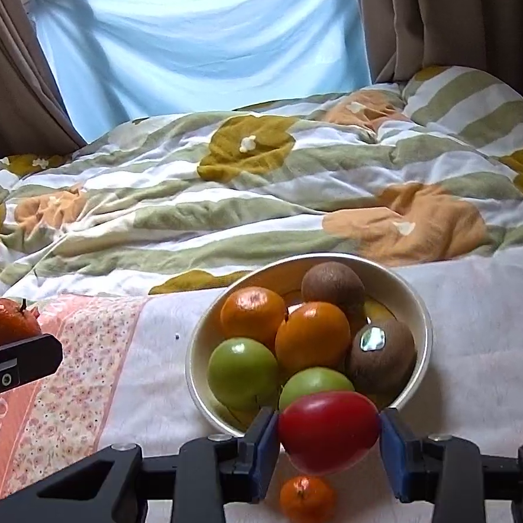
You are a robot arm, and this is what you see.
Camera's view: is leftward or rightward the way to push the green apple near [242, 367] so it ends up touching the red tomato near [327, 431]?
Rightward
Which would be the incorrect pick if the instruction was 'take the one on the left in this view', the red tomato near [327, 431] or the green apple?
The red tomato
Which of the green apple or the red tomato near [327, 431] could a straight wire from the camera reach using the shorter length?
The red tomato
